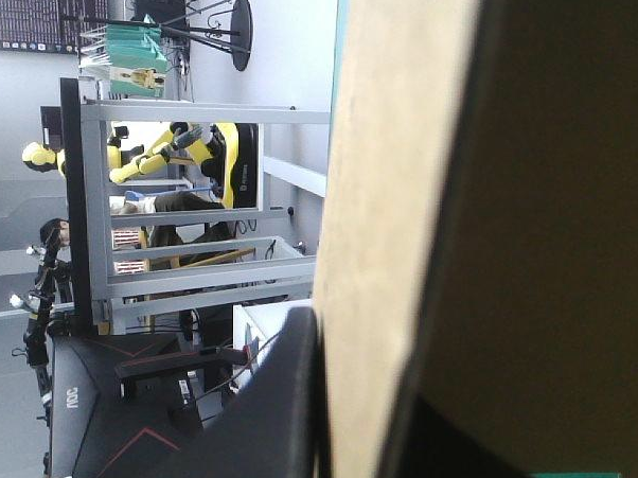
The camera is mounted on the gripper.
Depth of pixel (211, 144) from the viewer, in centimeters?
339.2 centimeters
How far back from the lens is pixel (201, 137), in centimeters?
334.0 centimeters
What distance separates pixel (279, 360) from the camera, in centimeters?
9.2 centimeters
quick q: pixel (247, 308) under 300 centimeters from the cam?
Yep
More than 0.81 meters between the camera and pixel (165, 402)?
Yep
